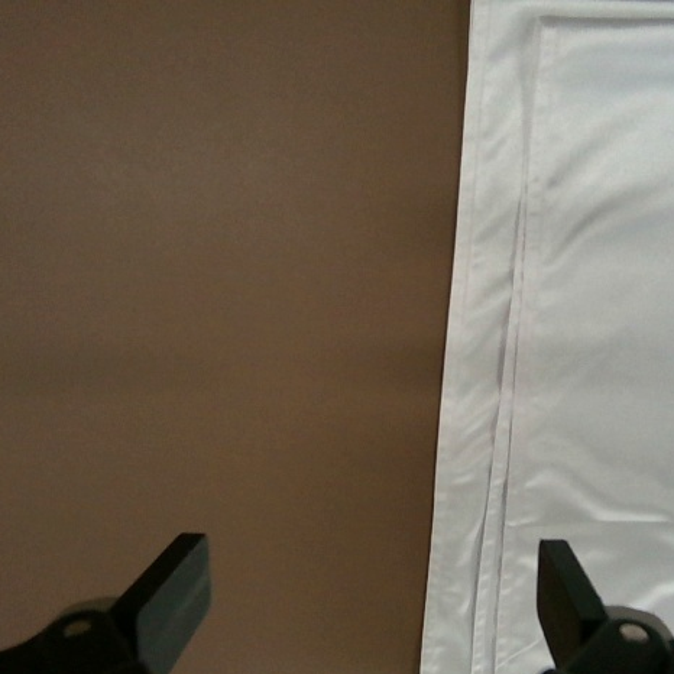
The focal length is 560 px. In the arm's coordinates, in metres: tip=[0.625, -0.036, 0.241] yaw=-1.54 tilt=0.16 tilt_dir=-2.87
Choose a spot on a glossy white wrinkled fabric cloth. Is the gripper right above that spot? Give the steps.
Glossy white wrinkled fabric cloth: pixel (654, 408)
Where the gripper would land: (381, 359)
Error right in the image ≈ 0.202 m
Error up in the image ≈ -0.043 m
Image right, in the arm's axes = (cos(yaw), sin(yaw)) = (cos(-1.54), sin(-1.54)) = (0.031, -1.000)
Image up, in the arm's axes = (-sin(yaw), cos(yaw)) = (1.000, 0.031)
Move = error right × image right + error up × image up = 0.202 × (0.031, -1.000) + (-0.043) × (1.000, 0.031) = (-0.037, -0.203) m
New position = tip + move = (0.625, -0.036) + (-0.037, -0.203) = (0.588, -0.239) m
Distance to move = √((-0.037)² + (-0.203)²) = 0.206 m
Lined up (within 0.02 m)? 0.206 ≥ 0.02, so no
